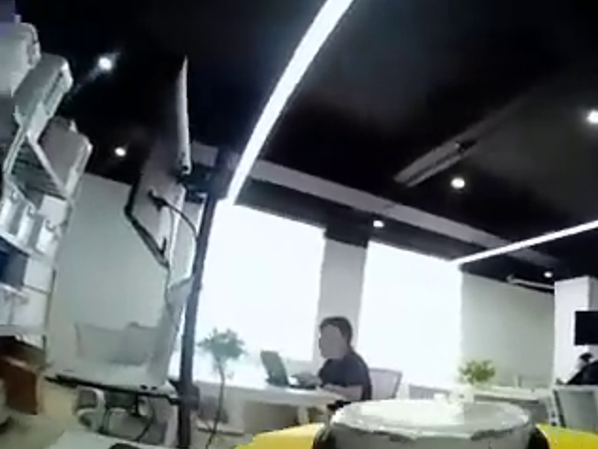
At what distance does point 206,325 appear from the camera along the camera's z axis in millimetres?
4209

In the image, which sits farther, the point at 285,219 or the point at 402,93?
the point at 285,219

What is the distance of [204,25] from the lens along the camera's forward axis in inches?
101.39

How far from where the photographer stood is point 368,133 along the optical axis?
3.49 metres

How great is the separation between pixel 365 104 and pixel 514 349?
4.40 metres

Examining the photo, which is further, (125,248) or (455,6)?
(125,248)

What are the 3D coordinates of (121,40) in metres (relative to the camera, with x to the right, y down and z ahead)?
(-1.560, -1.459, 2.801)

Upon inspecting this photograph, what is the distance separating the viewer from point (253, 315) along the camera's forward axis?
4411mm

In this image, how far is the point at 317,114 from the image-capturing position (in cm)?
340.6

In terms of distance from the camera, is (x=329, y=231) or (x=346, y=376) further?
(x=329, y=231)

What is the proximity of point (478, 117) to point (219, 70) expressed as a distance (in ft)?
6.92

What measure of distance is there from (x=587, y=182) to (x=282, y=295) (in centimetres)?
356.3

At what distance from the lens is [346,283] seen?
193.35 inches

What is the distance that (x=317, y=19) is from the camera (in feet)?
6.33

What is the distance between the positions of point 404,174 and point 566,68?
2.06 m

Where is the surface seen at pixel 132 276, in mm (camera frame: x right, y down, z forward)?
(-1817, 502, 4002)

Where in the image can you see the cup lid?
[429,425]

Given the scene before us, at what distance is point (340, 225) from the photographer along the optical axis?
5.14 m
